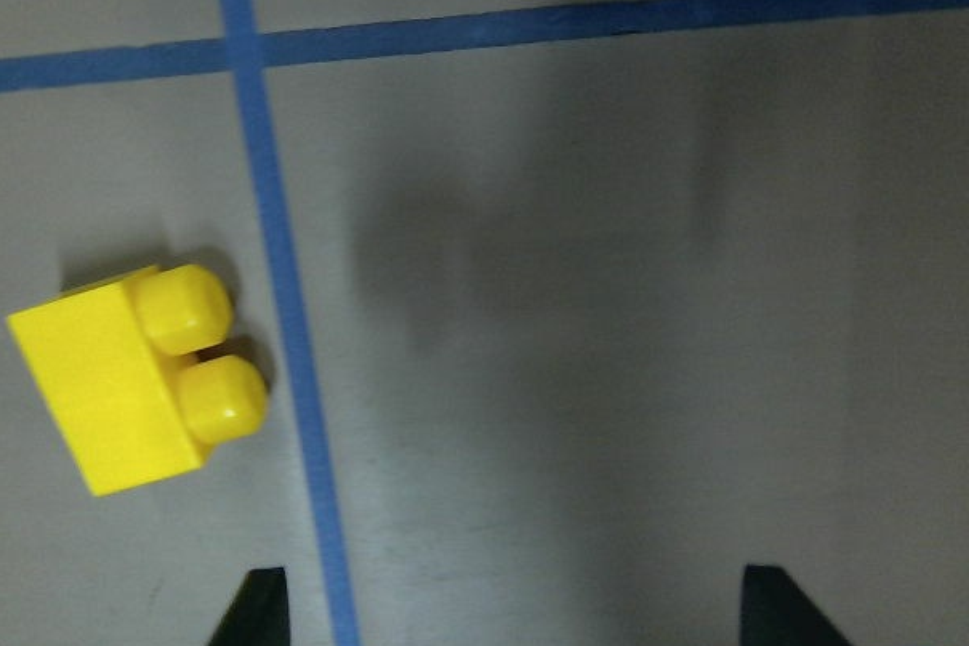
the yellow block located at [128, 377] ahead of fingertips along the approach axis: 2.1in
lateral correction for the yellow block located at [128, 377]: left
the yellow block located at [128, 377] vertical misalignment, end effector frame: up by 1.3in
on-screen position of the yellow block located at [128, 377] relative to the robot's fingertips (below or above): above
